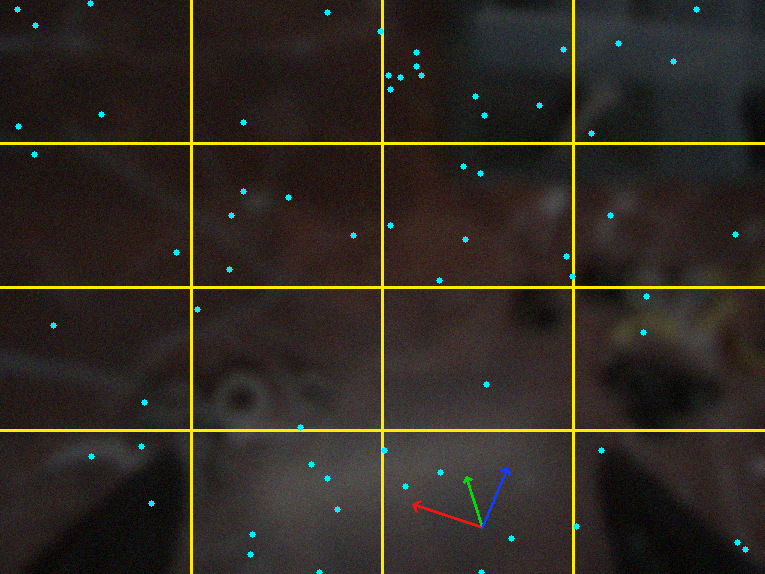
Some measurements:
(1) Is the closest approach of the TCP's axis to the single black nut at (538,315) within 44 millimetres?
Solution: no
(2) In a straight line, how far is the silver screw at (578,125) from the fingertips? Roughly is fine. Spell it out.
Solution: two hundred ten millimetres
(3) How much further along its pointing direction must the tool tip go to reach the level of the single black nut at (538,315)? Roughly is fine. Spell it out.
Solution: one hundred forty millimetres
